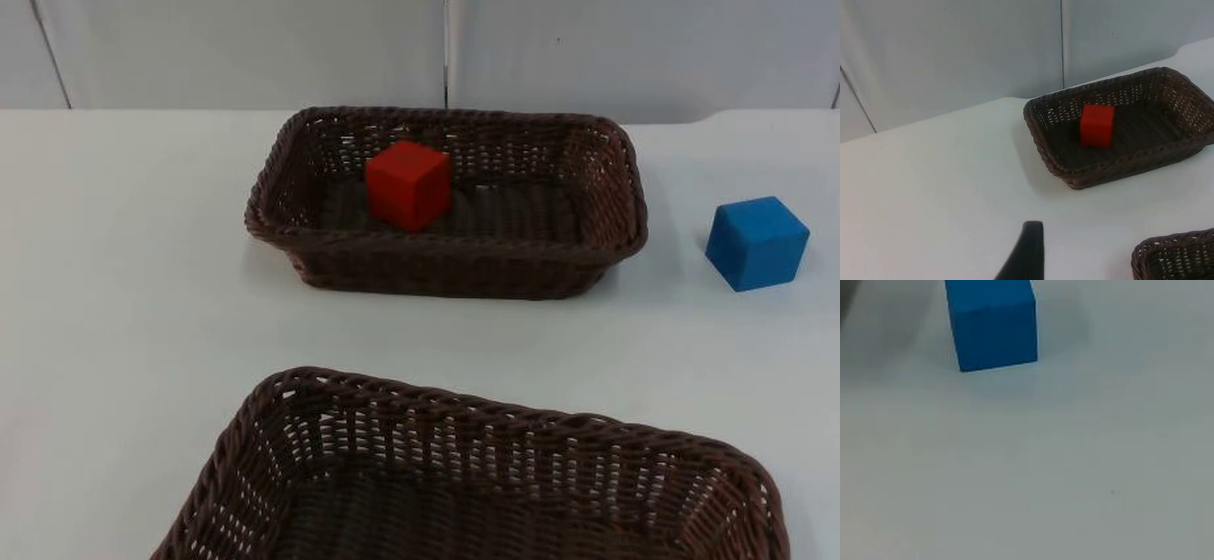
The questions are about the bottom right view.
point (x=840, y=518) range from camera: 47.8 centimetres
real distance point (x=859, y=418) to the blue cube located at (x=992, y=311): 10.0 centimetres
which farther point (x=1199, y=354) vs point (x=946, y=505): point (x=1199, y=354)
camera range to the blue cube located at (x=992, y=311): 51.9 centimetres
